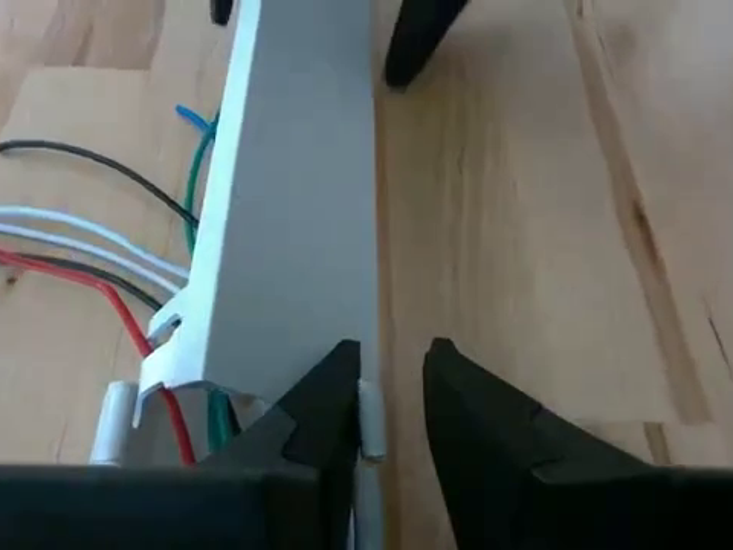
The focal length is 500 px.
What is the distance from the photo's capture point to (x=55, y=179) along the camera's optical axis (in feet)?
0.50

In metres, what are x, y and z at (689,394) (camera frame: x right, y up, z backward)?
(0.090, -0.033, -0.141)

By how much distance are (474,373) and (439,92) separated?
0.13 m

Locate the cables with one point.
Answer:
[78,245]

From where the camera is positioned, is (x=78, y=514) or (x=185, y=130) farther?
(x=185, y=130)

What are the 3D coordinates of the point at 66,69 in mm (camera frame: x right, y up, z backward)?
(-110, 75, -175)

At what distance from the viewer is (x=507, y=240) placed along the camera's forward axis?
0.16 metres

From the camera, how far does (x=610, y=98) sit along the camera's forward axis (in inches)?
7.63

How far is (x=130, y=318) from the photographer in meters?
0.13

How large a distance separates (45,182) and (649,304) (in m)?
0.19

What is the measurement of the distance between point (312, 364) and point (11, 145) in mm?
133

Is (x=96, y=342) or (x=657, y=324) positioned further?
(x=657, y=324)

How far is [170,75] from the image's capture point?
7.02 inches

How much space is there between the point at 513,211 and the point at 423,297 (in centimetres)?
4.5

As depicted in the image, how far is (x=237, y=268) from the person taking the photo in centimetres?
9.9

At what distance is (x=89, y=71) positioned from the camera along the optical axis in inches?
6.92

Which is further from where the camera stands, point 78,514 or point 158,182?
point 158,182

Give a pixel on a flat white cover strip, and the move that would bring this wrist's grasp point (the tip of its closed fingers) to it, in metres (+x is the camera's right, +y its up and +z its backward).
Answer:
(292, 199), offset (-0.022, 0.038, -0.005)

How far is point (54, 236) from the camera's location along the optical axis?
5.64 inches
